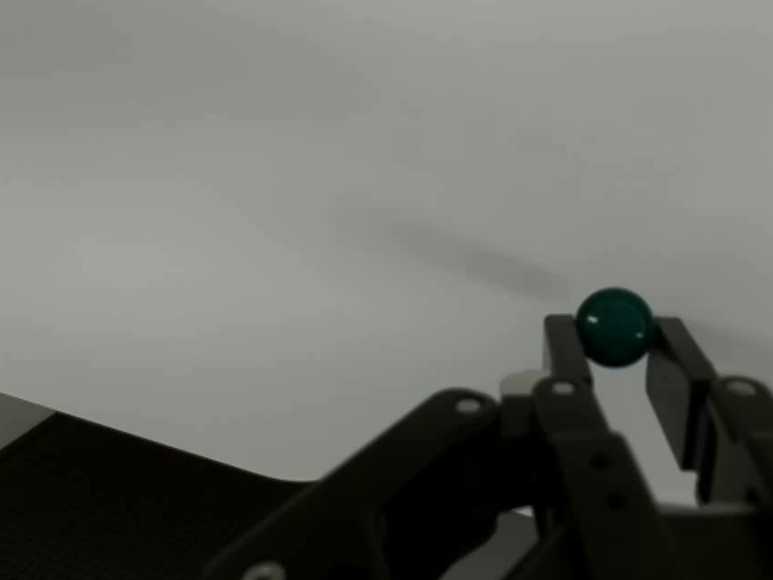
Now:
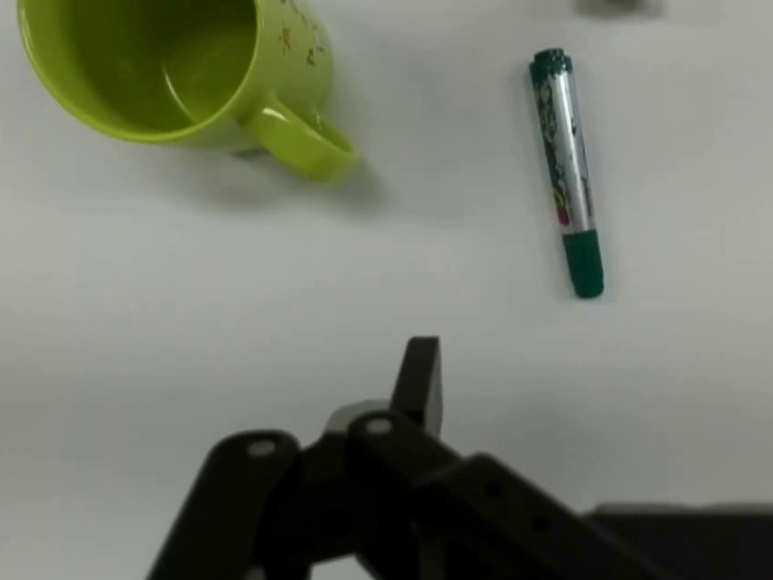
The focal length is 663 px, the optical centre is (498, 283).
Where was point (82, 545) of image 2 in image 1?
[76, 191]
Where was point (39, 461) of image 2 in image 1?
[39, 91]
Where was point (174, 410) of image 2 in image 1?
[173, 71]
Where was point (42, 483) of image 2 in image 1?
[41, 116]
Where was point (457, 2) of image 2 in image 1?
out of view
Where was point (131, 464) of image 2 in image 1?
[127, 120]
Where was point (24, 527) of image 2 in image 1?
[24, 158]
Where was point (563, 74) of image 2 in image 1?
out of view
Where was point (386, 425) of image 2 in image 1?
on the gripper
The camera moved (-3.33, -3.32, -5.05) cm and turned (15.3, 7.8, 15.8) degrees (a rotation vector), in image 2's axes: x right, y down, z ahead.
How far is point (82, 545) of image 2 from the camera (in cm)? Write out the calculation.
Same point in image 1: (76, 191)
Lens distortion: small
Corrected for the turn = (76, 191) rotated by (-15.3, -7.8, -15.8) degrees = (-60, 515)
Disparity in x = -60 − 82 = -142 px
Pixels from centre = -60 − 498 = -558 px
Depth = (focal length × move right − pixels from centre × move ahead) / disparity = (663 × (-3.33) − (-558) × (-5.05)) / (-142) = (-2207.79 − 2817.9) / (-142) = -5025.69 / (-142) = 35.4 cm
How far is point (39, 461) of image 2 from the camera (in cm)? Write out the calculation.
Same point in image 1: (39, 91)
Lens distortion: small
Corrected for the turn = (39, 91) rotated by (-15.3, -7.8, -15.8) degrees = (-114, 416)
Disparity in x = -114 − 39 = -153 px
Pixels from centre = -114 − 498 = -612 px
Depth = (focal length × move right − pixels from centre × move ahead) / disparity = (663 × (-3.33) − (-612) × (-5.05)) / (-153) = (-2207.79 − 3090.6) / (-153) = -5298.39 / (-153) = 34.6 cm
